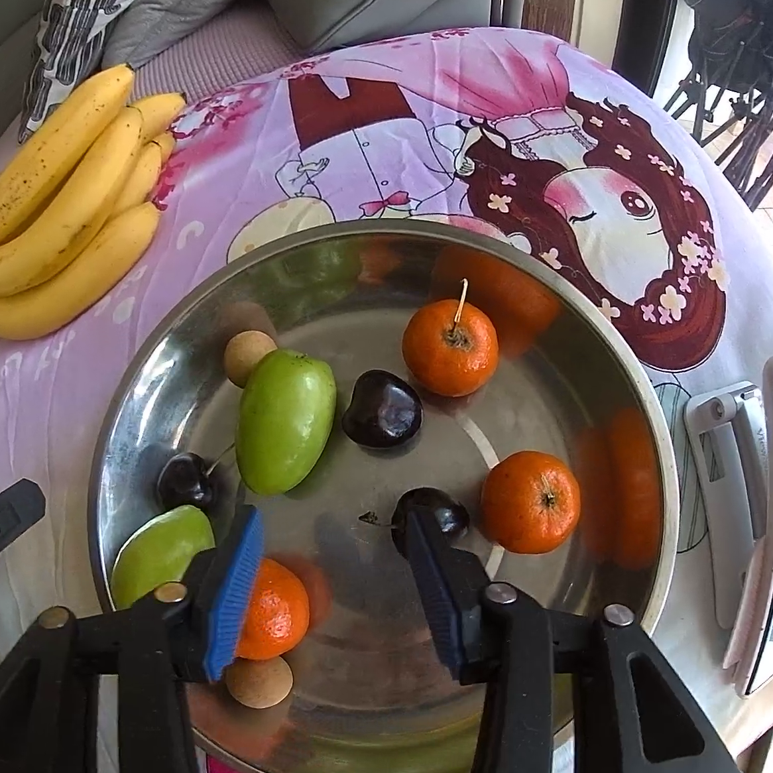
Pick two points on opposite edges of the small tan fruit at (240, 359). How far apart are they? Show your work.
Physical size ≈ 2.5 cm
Edges: (227, 375), (263, 332)
Apparent size = √((263 - 227)² + (375 - 332)²) = 56 px
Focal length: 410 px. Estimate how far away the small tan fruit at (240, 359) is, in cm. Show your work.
Distance = focal length · physical size / apparent size = 410 · 2.5 / 56 = 18.3 cm
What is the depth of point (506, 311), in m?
0.154
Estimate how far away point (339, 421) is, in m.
0.174
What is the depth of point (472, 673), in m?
0.062
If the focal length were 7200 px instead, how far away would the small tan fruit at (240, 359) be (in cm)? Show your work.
Distance = focal length · physical size / apparent size = 7200 · 2.5 / 56 = 321.4 cm
